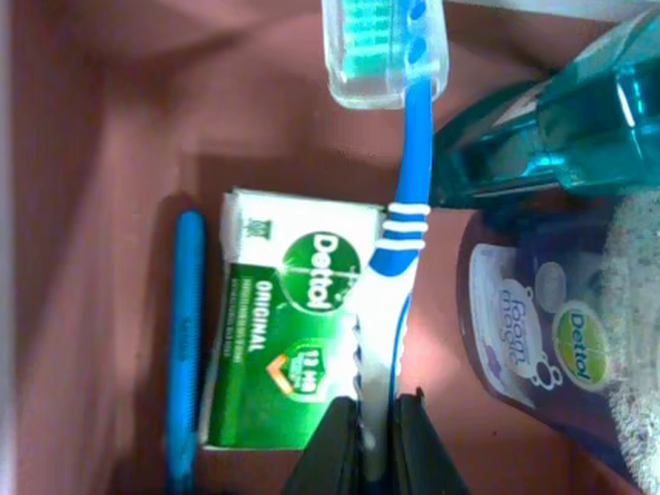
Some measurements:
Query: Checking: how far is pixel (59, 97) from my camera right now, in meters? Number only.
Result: 0.136
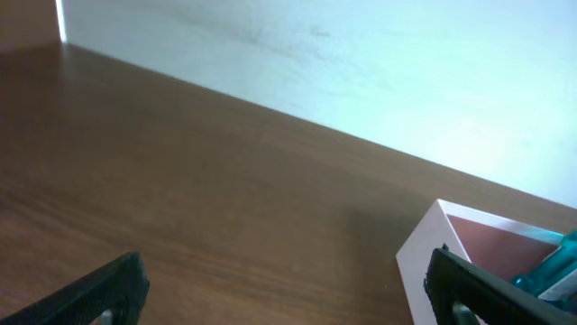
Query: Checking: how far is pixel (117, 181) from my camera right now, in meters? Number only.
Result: 0.329
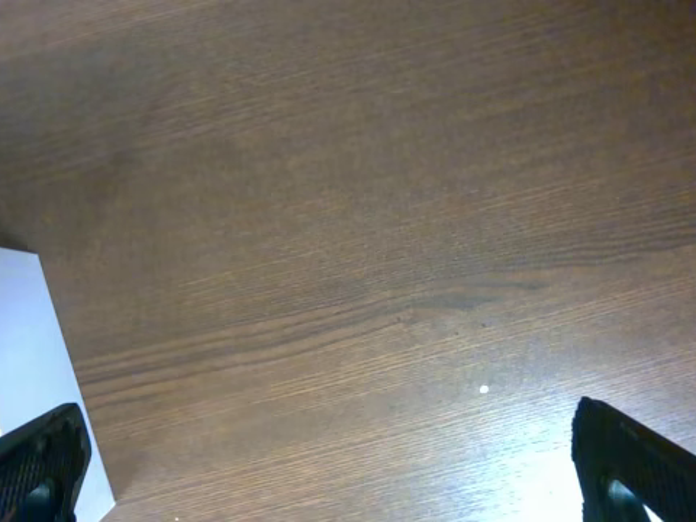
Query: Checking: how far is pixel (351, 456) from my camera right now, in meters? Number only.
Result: 0.331
